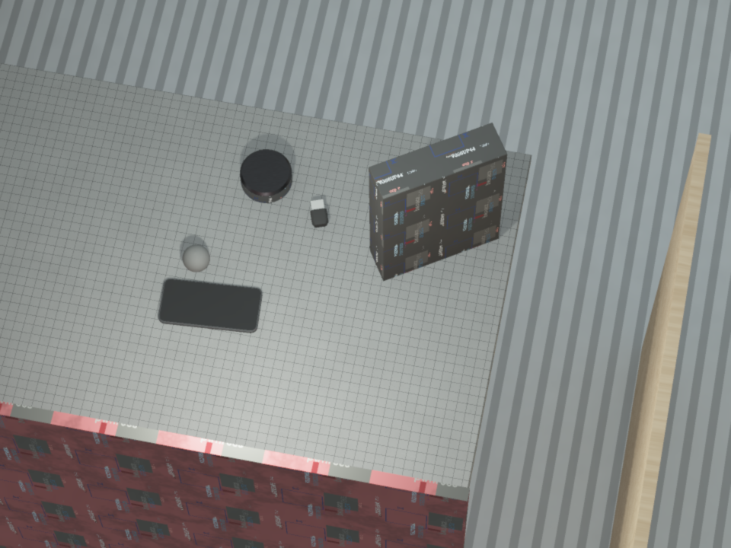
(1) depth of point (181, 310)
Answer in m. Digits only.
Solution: 3.79
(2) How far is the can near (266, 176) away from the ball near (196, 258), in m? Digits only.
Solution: 0.18
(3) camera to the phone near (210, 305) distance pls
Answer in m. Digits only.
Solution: 3.79
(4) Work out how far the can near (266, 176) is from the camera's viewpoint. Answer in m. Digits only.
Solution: 3.85
